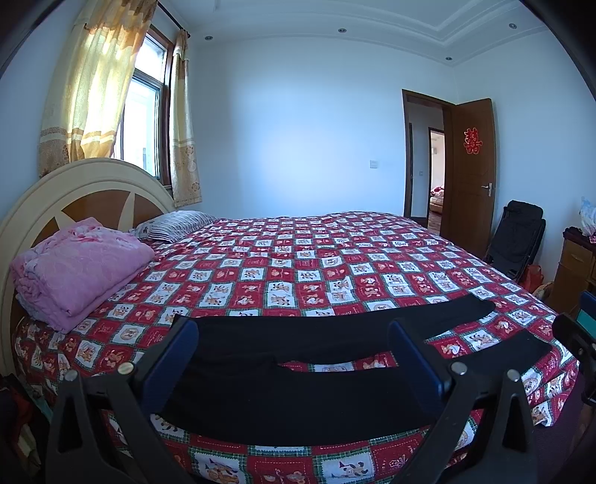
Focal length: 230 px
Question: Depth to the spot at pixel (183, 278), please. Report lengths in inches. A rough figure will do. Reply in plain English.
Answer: Relative to the camera, the spot at pixel (183, 278) sits at a depth of 29 inches.

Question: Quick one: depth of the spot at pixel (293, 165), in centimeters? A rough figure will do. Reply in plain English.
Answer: The z-distance from the camera to the spot at pixel (293, 165) is 238 centimeters.

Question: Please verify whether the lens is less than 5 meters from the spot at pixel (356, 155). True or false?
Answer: True

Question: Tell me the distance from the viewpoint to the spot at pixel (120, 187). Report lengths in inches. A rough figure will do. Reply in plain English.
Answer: The camera is separated from the spot at pixel (120, 187) by 41 inches.

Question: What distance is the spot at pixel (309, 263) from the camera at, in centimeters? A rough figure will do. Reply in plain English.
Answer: The range from the camera to the spot at pixel (309, 263) is 86 centimeters.

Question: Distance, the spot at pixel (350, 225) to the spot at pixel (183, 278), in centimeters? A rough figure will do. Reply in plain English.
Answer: The distance of the spot at pixel (350, 225) from the spot at pixel (183, 278) is about 107 centimeters.

